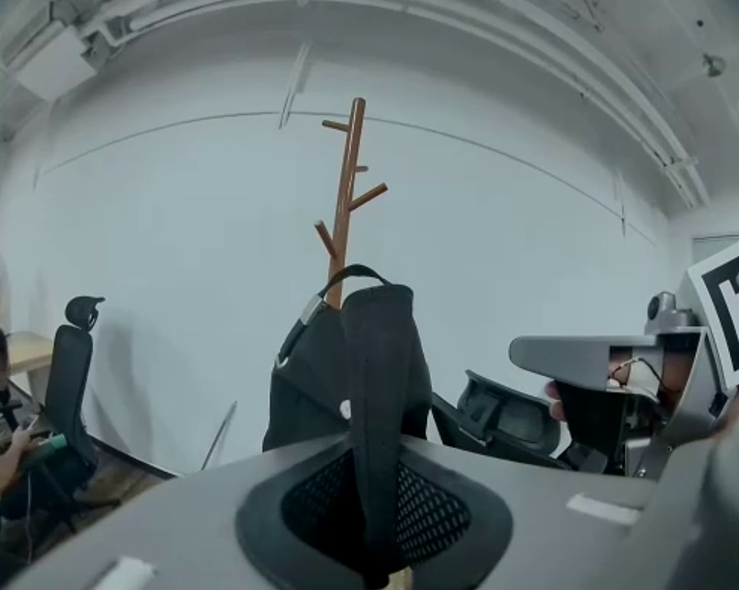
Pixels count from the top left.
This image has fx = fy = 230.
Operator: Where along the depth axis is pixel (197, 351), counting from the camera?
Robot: I'd say 34.3 in.
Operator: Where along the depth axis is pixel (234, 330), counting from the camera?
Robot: I'd say 35.5 in.
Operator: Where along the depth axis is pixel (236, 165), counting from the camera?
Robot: I'd say 37.0 in.
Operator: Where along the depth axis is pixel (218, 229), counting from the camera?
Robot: I'd say 36.2 in.
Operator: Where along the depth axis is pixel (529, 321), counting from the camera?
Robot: I'd say 42.0 in.
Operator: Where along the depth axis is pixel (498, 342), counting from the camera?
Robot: I'd say 41.0 in.
